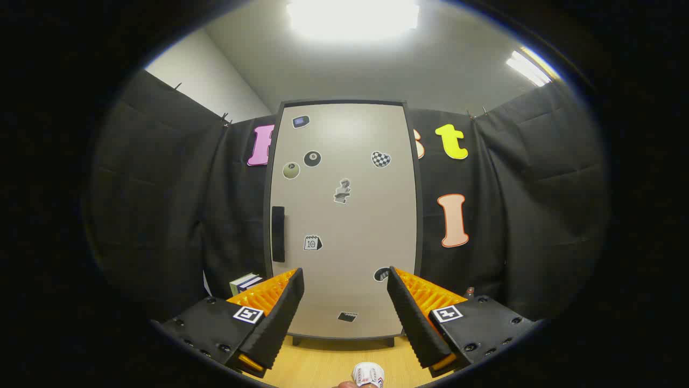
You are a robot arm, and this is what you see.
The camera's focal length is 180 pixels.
> Nearer to camera: the black handle at x=278, y=234, or the spot at x=481, y=215? Tell me briefly.
Should be the black handle at x=278, y=234.
> Tell me how far into the scene the shoe cabinet at x=344, y=215 sits, measured from the camera. Tell me briefly.
0.392m from the camera.
> Identify the one closer to the camera: the spot at x=238, y=303 or the spot at x=393, y=132. Tell me briefly.
Going with the spot at x=238, y=303.
